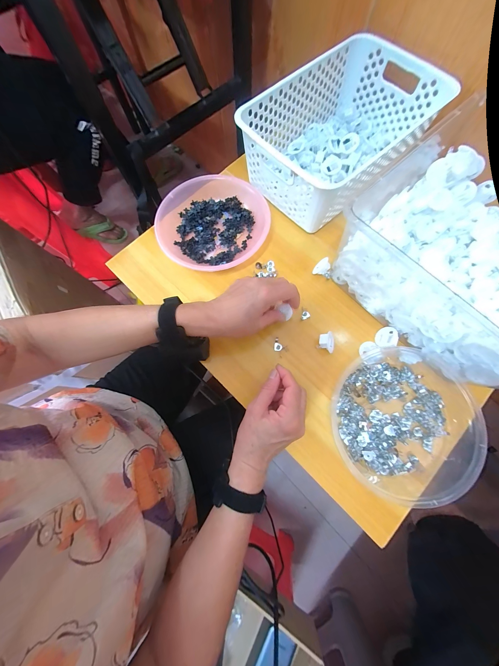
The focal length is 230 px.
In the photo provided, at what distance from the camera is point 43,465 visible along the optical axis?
21.8 cm

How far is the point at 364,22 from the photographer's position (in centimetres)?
41.3

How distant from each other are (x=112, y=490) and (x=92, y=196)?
846 millimetres

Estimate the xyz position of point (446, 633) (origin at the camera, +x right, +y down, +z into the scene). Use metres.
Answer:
(0.309, 0.469, 0.360)

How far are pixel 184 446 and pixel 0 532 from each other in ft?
1.093

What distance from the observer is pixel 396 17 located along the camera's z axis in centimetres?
38.6

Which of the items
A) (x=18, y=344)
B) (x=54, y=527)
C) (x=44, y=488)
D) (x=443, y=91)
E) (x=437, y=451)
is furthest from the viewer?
(x=443, y=91)

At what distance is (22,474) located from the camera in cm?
20.1

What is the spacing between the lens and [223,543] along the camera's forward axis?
0.823 feet

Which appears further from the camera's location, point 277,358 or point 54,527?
point 277,358

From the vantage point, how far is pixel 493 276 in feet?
1.127

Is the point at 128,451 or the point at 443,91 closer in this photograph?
the point at 128,451

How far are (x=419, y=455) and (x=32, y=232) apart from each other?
1031 millimetres

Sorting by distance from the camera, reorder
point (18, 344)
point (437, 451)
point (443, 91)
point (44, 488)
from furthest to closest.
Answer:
1. point (443, 91)
2. point (437, 451)
3. point (18, 344)
4. point (44, 488)

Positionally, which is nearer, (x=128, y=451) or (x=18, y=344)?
(x=18, y=344)

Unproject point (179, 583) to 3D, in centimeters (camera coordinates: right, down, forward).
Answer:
(-7.5, 26.8, 24.6)

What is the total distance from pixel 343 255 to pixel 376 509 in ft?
1.133

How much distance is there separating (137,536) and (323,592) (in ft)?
2.526

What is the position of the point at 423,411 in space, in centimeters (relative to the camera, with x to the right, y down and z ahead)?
(24.8, 11.2, 32.8)

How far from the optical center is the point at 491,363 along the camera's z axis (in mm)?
259

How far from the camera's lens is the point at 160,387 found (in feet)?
1.666

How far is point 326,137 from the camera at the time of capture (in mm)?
432

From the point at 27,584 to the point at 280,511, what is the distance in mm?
749
